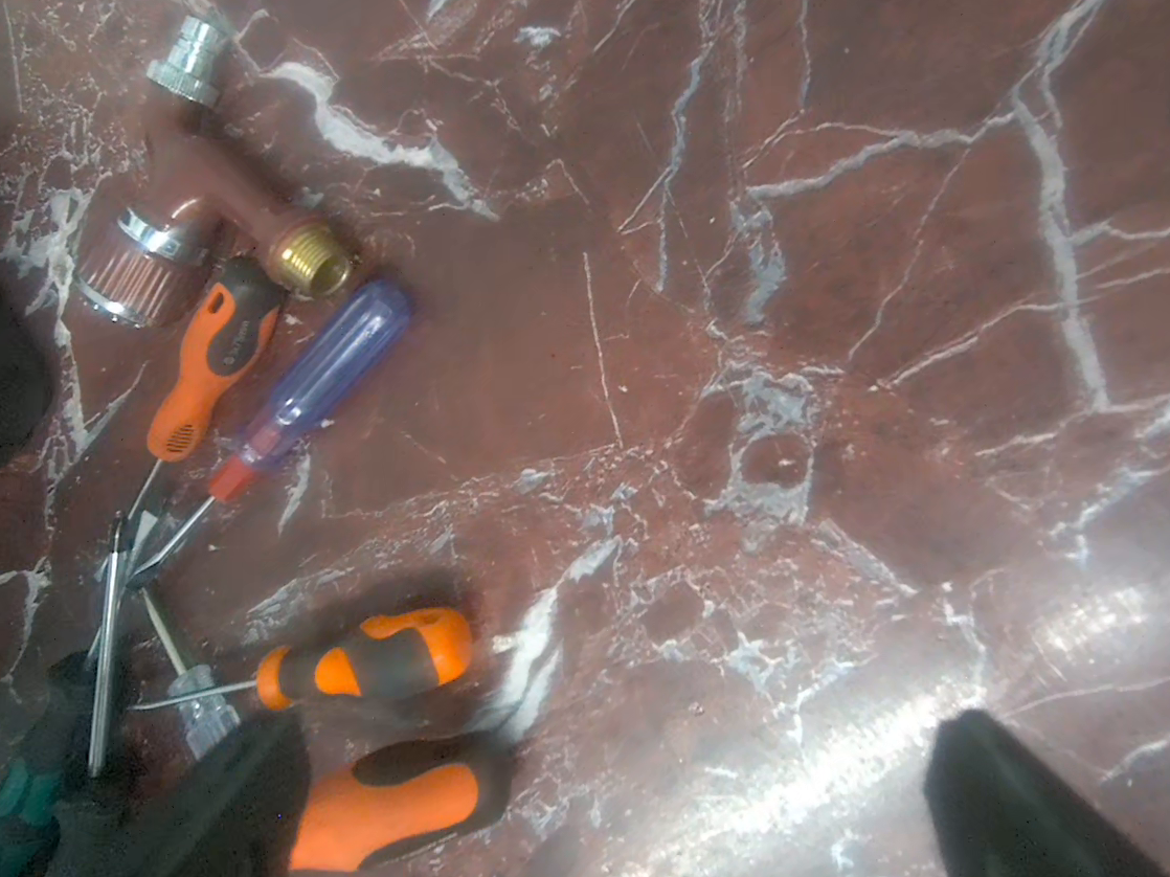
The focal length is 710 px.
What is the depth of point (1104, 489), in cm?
18.8
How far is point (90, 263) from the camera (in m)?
0.256
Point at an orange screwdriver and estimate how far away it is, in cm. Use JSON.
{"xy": [402, 655], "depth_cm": 23.1}
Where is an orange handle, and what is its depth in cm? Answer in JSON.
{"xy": [227, 337], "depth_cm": 25.4}
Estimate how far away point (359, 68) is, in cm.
26.4
